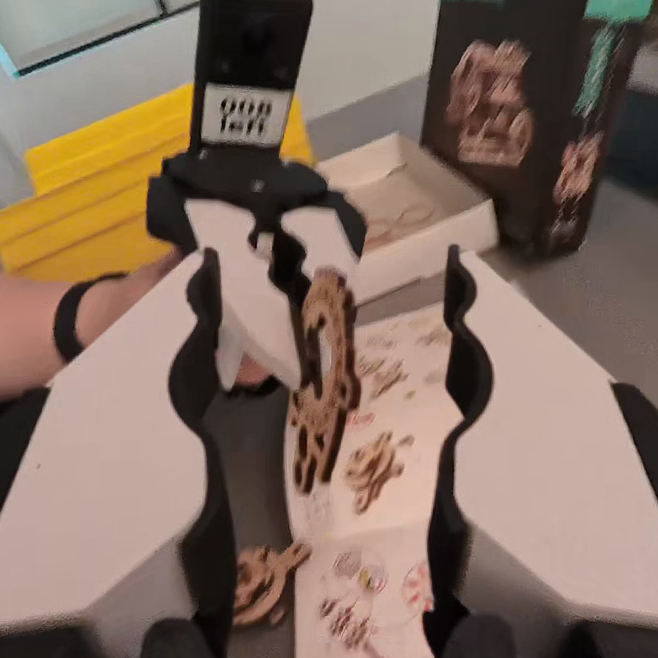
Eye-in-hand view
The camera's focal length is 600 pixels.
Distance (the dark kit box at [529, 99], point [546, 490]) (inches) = 13
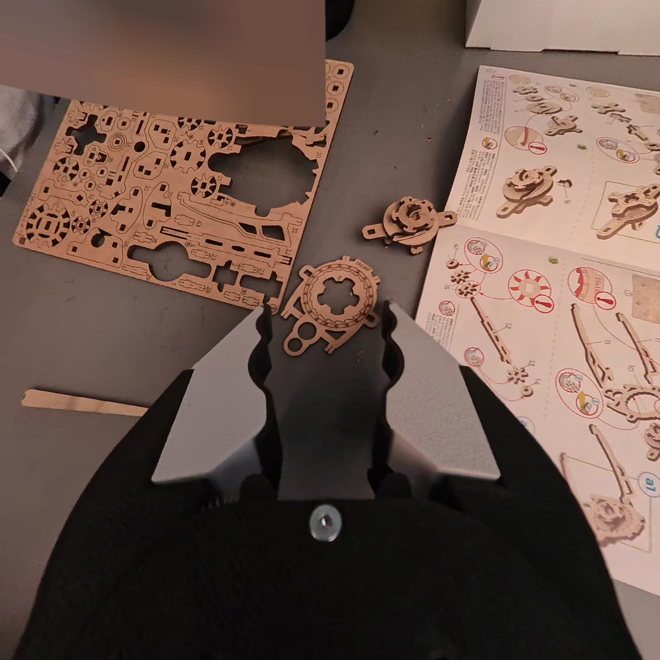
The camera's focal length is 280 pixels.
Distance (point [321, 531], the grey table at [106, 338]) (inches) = 7
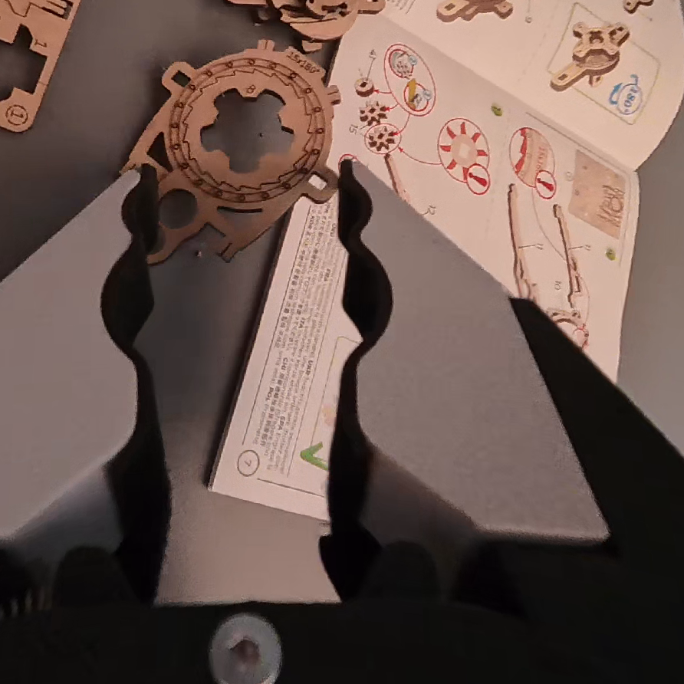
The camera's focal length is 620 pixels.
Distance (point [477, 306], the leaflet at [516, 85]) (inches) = 6
